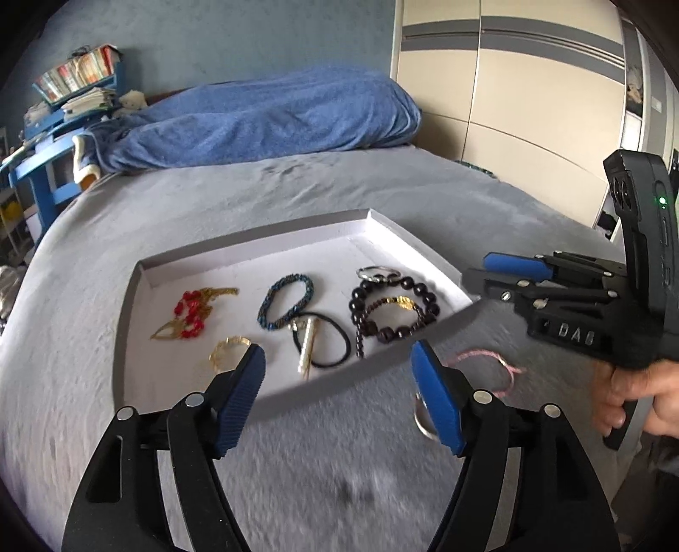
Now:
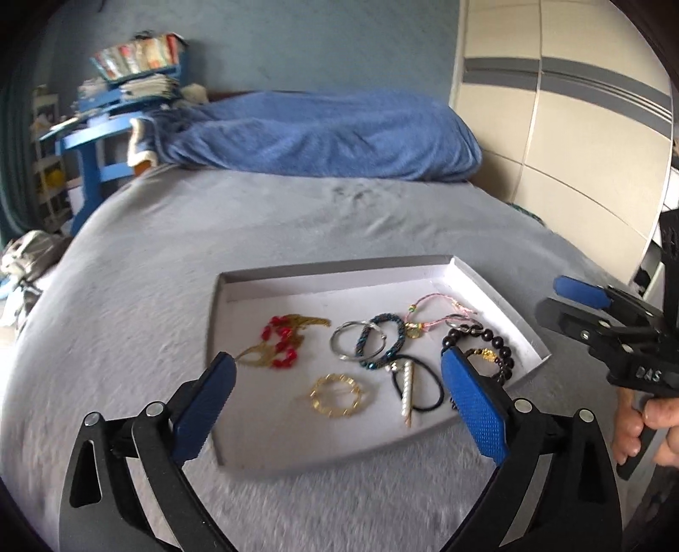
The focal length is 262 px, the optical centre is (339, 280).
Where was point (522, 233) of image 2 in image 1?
[465, 185]
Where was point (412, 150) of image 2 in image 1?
[346, 120]
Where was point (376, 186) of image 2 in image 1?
[310, 160]
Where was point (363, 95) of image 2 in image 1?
[296, 75]
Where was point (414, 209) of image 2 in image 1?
[345, 175]
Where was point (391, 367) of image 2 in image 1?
[292, 325]
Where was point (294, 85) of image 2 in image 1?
[230, 75]
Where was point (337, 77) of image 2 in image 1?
[272, 61]
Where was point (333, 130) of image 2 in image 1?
[265, 112]
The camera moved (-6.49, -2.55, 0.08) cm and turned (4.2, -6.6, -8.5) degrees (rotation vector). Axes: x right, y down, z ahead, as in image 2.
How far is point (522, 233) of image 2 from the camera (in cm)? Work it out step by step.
Same point in image 1: (465, 185)
Lens distortion: too large to triangulate
Depth by eye ≈ 59.2 cm
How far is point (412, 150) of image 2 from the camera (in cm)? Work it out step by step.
Same point in image 1: (346, 120)
Lens distortion: too large to triangulate
Depth by eye ≈ 87.5 cm
